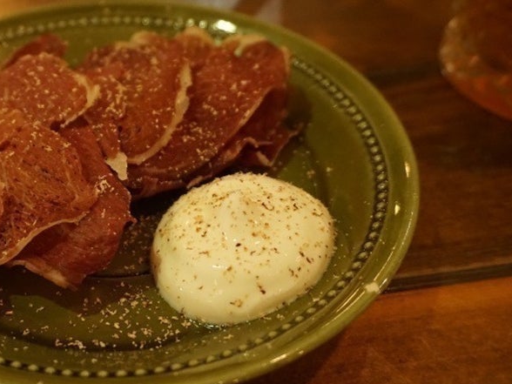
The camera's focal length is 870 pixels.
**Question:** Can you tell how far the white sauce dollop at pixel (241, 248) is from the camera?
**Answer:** 26.4 centimeters.

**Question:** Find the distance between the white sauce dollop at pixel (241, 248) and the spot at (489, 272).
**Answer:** 8.4 centimeters.

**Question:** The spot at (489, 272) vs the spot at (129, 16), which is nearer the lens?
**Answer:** The spot at (489, 272).

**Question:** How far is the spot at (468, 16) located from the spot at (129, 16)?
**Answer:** 13.6 centimeters.

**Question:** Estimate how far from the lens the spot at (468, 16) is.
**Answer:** 34.6 centimeters.

